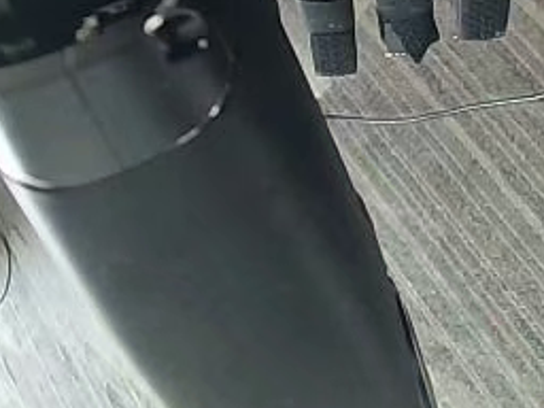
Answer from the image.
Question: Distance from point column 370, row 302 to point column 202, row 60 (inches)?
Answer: About 1.6 inches apart.

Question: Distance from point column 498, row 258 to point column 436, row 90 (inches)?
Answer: About 8.4 inches apart.

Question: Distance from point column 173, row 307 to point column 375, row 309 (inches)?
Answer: About 1.1 inches apart.

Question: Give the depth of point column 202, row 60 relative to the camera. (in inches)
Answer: Roughly 2.3 inches.

